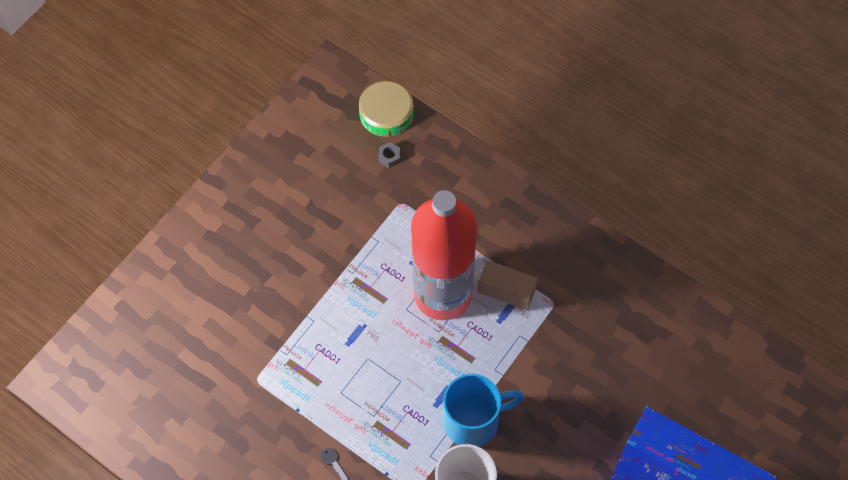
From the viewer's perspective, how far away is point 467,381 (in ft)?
6.408

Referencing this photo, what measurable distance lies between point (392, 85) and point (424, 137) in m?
0.095

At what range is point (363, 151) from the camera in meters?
2.182

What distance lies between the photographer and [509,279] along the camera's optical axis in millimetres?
2045

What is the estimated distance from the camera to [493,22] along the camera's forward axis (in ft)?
10.551

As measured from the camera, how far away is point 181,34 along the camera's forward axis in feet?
10.527

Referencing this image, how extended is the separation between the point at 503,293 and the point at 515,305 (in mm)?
35

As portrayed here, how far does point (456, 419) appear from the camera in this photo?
1997 millimetres

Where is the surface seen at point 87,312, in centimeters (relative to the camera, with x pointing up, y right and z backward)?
(-10.7, -49.8, -207.4)

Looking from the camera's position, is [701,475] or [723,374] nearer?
[701,475]

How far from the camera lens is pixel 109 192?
9.981 feet

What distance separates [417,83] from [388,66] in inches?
3.13

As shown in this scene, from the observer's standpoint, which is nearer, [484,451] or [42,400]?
[484,451]

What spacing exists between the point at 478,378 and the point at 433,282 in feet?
0.481

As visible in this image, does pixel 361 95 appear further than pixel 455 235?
Yes

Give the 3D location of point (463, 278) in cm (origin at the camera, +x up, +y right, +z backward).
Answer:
(-5.3, 5.5, -194.4)

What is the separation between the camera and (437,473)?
1882 mm
